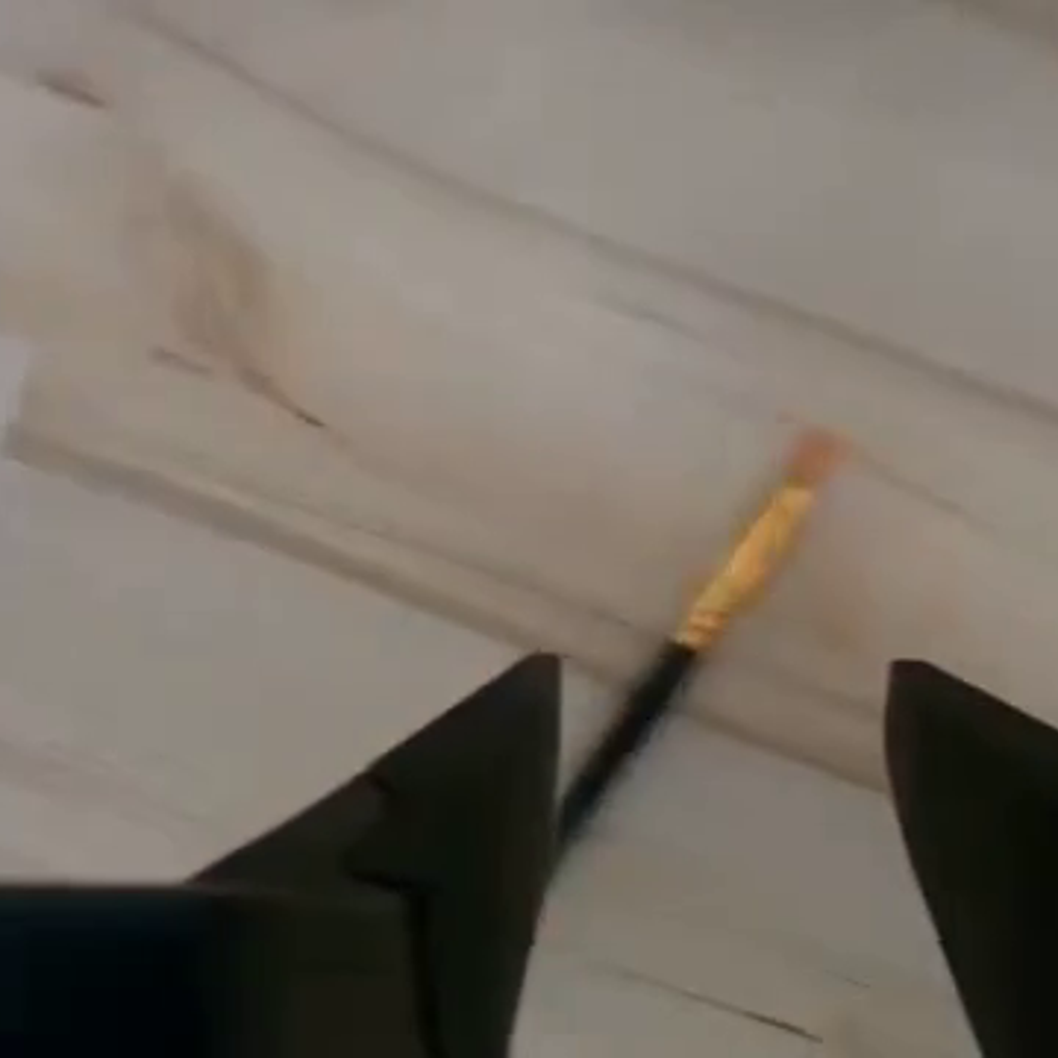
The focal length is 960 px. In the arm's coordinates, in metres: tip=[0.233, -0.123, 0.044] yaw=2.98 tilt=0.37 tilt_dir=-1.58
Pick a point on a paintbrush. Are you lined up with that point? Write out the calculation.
Paintbrush: pixel (768, 539)
Where the gripper would land: (715, 641)
Offset right in the picture ≈ 0.009 m
Offset up in the picture ≈ 0.019 m
Picture right, in the arm's axes = (cos(yaw), sin(yaw)) = (cos(2.98), sin(2.98)) = (-0.987, 0.161)
Picture up, in the arm's axes = (-sin(yaw), cos(yaw)) = (-0.161, -0.987)
Move = offset right × picture right + offset up × picture up = 0.009 × (-0.987, 0.161) + 0.019 × (-0.161, -0.987) = (-0.012, -0.017) m
Goal = tip + move = (0.233, -0.123) + (-0.012, -0.017) = (0.221, -0.140) m
Distance to move = √((-0.012)² + (-0.017)²) = 0.021 m
Lined up (within 0.02 m)? 0.021 ≥ 0.02, so no
